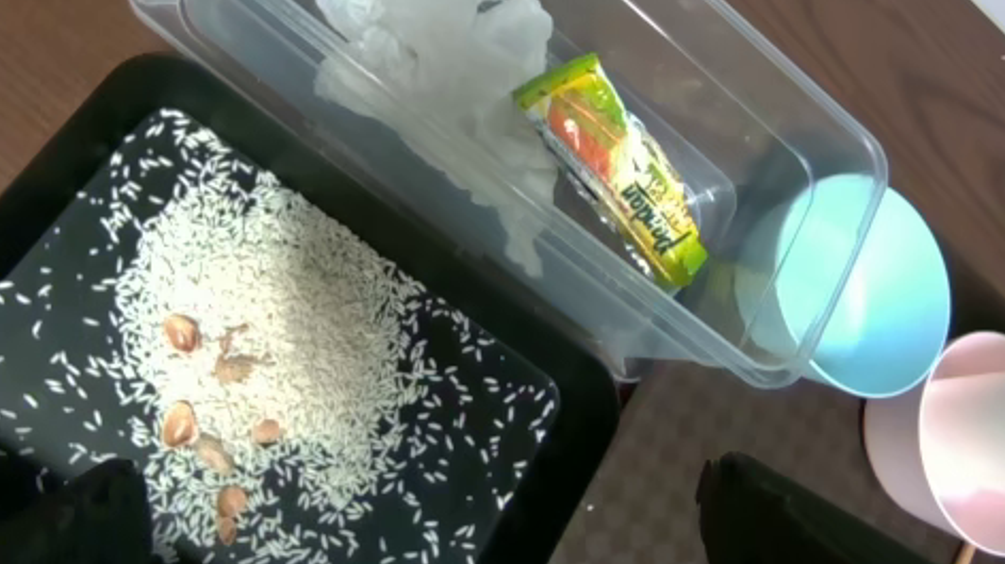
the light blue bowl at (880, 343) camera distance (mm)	398
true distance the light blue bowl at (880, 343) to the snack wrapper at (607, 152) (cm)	20.3
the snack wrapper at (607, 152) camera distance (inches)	14.2
